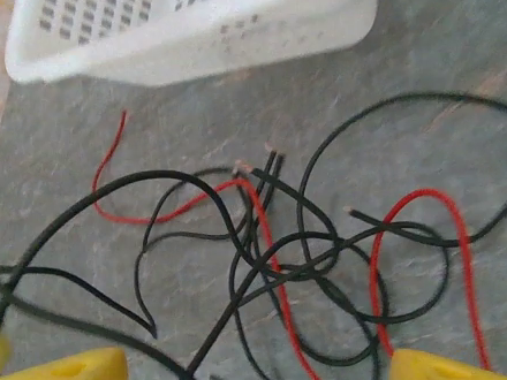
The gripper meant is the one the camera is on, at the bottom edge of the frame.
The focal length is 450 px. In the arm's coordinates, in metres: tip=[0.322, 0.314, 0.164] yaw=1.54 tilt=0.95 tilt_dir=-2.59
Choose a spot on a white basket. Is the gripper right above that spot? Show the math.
White basket: pixel (116, 4)
Where the gripper would land: (454, 352)
Error right in the picture ≈ -0.206 m
Error up in the picture ≈ 0.260 m
Picture right, in the arm's axes = (cos(yaw), sin(yaw)) = (cos(1.54), sin(1.54)) = (0.031, 1.000)
Picture up, in the arm's axes = (-sin(yaw), cos(yaw)) = (-1.000, 0.031)
Move = error right × picture right + error up × picture up = -0.206 × (0.031, 1.000) + 0.260 × (-1.000, 0.031) = (-0.266, -0.198) m
Goal = tip + move = (0.322, 0.314) + (-0.266, -0.198) = (0.056, 0.116) m
Length of the move = √((-0.266)² + (-0.198)²) = 0.332 m
Lined up (within 0.02 m)? 0.332 ≥ 0.02, so no
